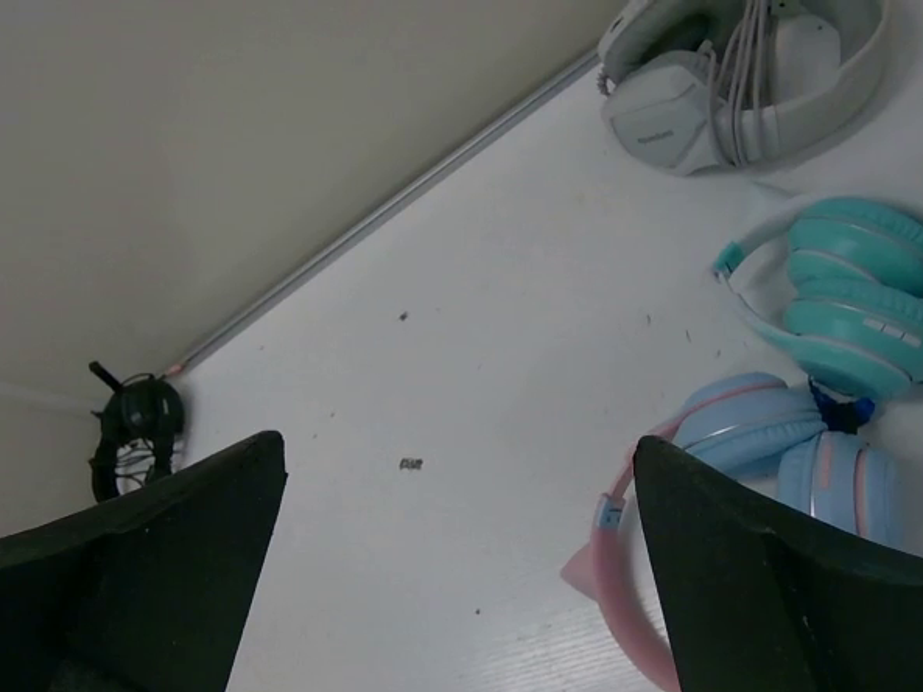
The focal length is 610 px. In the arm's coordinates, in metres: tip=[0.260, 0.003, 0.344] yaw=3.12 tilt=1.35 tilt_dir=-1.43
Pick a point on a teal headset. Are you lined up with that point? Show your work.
Teal headset: pixel (866, 335)
Going straight down, the gripper lands at: (767, 569)
Error right in the image ≈ 0.089 m
Error up in the image ≈ 0.115 m
Image right, in the arm's axes = (cos(yaw), sin(yaw)) = (cos(3.12), sin(3.12)) = (-1.000, 0.022)
Image up, in the arm's axes = (-sin(yaw), cos(yaw)) = (-0.022, -1.000)
Move = error right × image right + error up × image up = 0.089 × (-1.000, 0.022) + 0.115 × (-0.022, -1.000) = (-0.092, -0.113) m
Goal = tip + move = (0.260, 0.003) + (-0.092, -0.113) = (0.168, -0.110) m
Length of the move = √((-0.092)² + (-0.113)²) = 0.146 m
Lined up (within 0.02 m)? 0.146 ≥ 0.02, so no
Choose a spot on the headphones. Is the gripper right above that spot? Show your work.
Headphones: pixel (690, 66)
Going straight down, the gripper lands at: (767, 569)
Error right in the image ≈ 0.029 m (as if seen from straight overhead; perspective puts the point's pixel left of the landing spot)
Error up in the image ≈ 0.346 m
Image right, in the arm's axes = (cos(yaw), sin(yaw)) = (cos(3.12), sin(3.12)) = (-1.000, 0.022)
Image up, in the arm's axes = (-sin(yaw), cos(yaw)) = (-0.022, -1.000)
Move = error right × image right + error up × image up = 0.029 × (-1.000, 0.022) + 0.346 × (-0.022, -1.000) = (-0.037, -0.345) m
Goal = tip + move = (0.260, 0.003) + (-0.037, -0.345) = (0.223, -0.342) m
Length of the move = √((-0.037)² + (-0.345)²) = 0.347 m
Lined up (within 0.02 m)? 0.347 ≥ 0.02, so no
